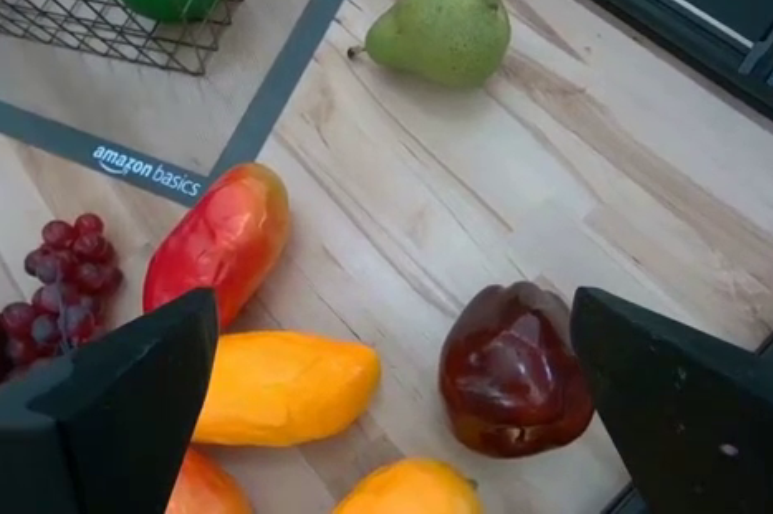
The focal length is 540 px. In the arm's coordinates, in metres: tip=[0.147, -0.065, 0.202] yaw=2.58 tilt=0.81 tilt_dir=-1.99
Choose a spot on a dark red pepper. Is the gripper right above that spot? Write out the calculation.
Dark red pepper: pixel (515, 392)
Going straight down, the gripper lands at: (422, 417)
Offset right in the image: about 0.043 m
Offset up in the image: about 0.003 m
Image right, in the arm's axes = (cos(yaw), sin(yaw)) = (cos(2.58), sin(2.58)) = (-0.846, 0.533)
Image up, in the arm's axes = (-sin(yaw), cos(yaw)) = (-0.533, -0.846)
Move = offset right * image right + offset up * image up = 0.043 * (-0.846, 0.533) + 0.003 * (-0.533, -0.846) = (-0.038, 0.020) m
Goal = tip + move = (0.147, -0.065) + (-0.038, 0.020) = (0.109, -0.045) m
Length of the move = sqrt((-0.038)^2 + 0.020^2) = 0.043 m
Lined up (within 0.02 m)? 0.043 >= 0.02, so no
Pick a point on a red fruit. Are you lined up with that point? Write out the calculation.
Red fruit: pixel (60, 233)
Going straight down, the gripper lands at: (422, 417)
Offset right in the image: about -0.215 m
Offset up in the image: about 0.106 m
Image right, in the arm's axes = (cos(yaw), sin(yaw)) = (cos(2.58), sin(2.58)) = (-0.846, 0.533)
Image up, in the arm's axes = (-sin(yaw), cos(yaw)) = (-0.533, -0.846)
Move = offset right * image right + offset up * image up = -0.215 * (-0.846, 0.533) + 0.106 * (-0.533, -0.846) = (0.125, -0.204) m
Goal = tip + move = (0.147, -0.065) + (0.125, -0.204) = (0.272, -0.269) m
Length of the move = sqrt(0.125^2 + (-0.204)^2) = 0.239 m
Lined up (within 0.02 m)? 0.239 >= 0.02, so no
